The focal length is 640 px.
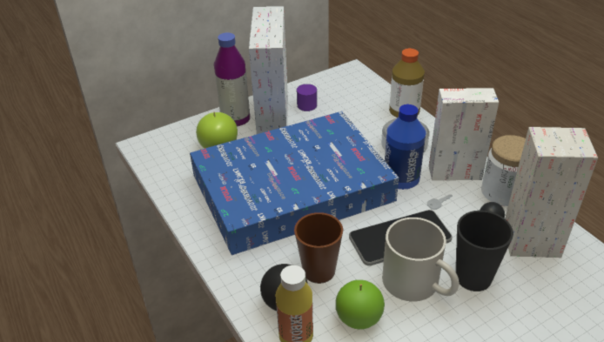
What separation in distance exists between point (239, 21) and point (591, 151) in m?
0.78

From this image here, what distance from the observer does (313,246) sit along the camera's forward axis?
2.839ft

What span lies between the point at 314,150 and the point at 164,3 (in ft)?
1.43

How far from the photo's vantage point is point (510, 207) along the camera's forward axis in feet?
3.17

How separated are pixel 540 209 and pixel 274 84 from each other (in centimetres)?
48.4

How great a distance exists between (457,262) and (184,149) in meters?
0.55

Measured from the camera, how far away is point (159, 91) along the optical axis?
1344 millimetres

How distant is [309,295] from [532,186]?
34.1 cm

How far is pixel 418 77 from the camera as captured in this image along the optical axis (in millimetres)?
1179

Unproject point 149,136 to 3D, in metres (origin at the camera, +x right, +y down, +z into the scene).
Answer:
(-0.289, -0.066, 1.212)

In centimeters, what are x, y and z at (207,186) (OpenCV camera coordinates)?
(-15.1, 2.5, 101.7)

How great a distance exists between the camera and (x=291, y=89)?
1.32 meters

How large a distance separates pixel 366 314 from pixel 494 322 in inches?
7.30

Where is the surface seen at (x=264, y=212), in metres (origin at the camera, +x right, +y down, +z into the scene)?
(-0.058, 0.064, 0.968)

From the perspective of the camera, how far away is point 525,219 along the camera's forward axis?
907mm

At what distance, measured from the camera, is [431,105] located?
289.8 centimetres

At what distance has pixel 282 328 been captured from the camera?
2.704 ft

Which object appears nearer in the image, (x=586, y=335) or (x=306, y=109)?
(x=586, y=335)

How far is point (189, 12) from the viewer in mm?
1279
